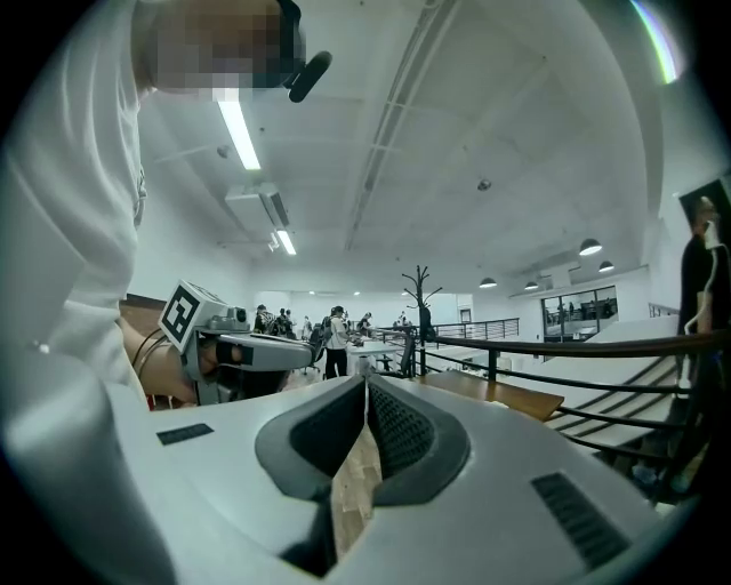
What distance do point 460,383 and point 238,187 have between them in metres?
3.51

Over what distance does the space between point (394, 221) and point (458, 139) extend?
7.623 ft

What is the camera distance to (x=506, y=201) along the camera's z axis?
2987mm

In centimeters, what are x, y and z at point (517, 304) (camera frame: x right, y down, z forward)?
(625.3, 55.3, 578.4)

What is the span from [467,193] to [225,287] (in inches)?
230.70

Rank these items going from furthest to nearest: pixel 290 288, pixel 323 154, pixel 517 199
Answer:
pixel 290 288 > pixel 517 199 > pixel 323 154

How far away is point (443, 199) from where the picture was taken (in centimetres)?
320.8

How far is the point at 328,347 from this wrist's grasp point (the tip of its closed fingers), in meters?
3.21

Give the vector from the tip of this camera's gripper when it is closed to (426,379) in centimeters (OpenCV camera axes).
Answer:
(50.2, 67.9, 118.5)

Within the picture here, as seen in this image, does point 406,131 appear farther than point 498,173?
No

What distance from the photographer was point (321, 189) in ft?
9.29

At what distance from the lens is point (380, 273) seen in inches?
210.44

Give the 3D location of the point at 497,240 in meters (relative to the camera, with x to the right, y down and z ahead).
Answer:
(4.006, -1.551, 4.442)

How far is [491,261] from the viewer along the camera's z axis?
17.791 ft

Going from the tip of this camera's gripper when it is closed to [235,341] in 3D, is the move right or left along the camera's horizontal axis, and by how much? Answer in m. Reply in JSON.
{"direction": "left", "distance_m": 0.136}

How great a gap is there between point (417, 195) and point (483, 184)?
148.2cm

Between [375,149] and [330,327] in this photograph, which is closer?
[375,149]

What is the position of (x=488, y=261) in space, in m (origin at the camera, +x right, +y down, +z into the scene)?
(4.395, -1.086, 5.446)

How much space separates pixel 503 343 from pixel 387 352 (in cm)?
220.5

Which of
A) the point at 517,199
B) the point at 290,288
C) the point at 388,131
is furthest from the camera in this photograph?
the point at 290,288

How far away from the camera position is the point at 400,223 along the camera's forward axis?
415.5cm

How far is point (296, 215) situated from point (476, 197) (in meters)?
3.93

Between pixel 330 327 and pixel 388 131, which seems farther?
pixel 330 327

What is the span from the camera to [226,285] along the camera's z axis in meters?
3.58

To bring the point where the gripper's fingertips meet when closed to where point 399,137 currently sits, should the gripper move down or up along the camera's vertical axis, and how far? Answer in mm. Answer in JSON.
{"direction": "up", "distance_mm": 2208}

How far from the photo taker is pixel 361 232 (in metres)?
4.52

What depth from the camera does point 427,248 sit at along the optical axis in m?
5.40
